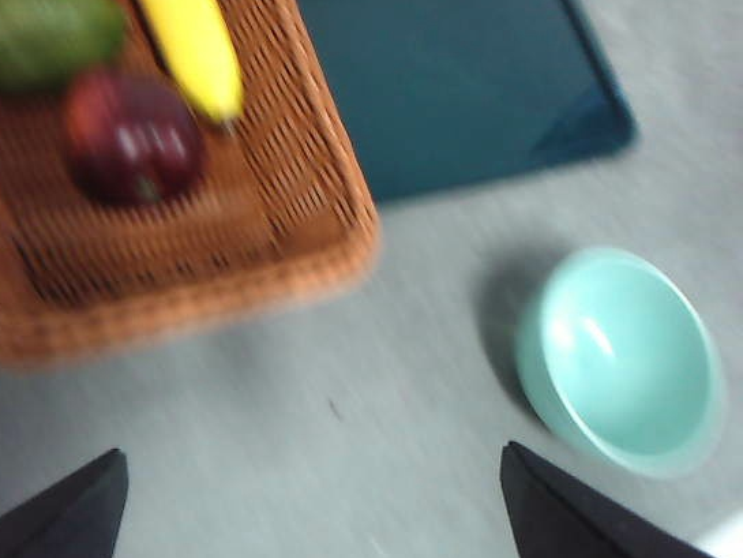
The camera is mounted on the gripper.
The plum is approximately 2.4 inches in width.
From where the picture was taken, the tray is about 16.9 inches away.
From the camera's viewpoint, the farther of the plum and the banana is the banana.
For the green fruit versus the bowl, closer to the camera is the green fruit.
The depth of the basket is 10.2 inches.
